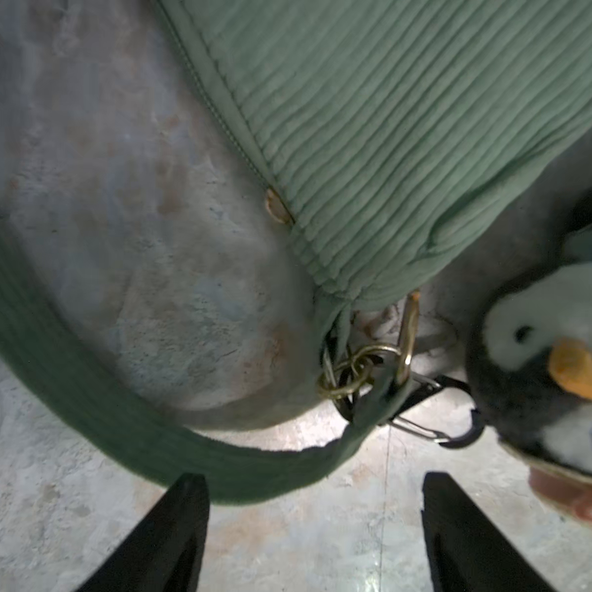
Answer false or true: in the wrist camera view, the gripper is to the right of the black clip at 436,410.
False
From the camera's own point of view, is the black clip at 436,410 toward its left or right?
Right
